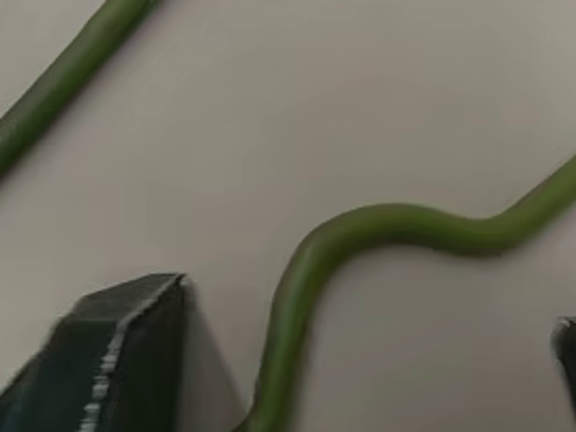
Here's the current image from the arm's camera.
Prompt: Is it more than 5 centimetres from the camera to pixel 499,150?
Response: Yes.

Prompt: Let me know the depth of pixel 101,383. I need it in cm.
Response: 6.9 centimetres.

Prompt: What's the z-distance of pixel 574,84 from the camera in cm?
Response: 12.4 centimetres.

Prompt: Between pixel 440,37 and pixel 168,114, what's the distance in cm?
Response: 4.1 centimetres.

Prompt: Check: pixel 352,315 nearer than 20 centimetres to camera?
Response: Yes.

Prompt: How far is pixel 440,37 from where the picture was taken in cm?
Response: 12.3 centimetres.

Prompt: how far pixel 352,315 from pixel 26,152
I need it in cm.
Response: 4.6 centimetres.

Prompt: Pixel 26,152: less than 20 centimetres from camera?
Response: Yes.

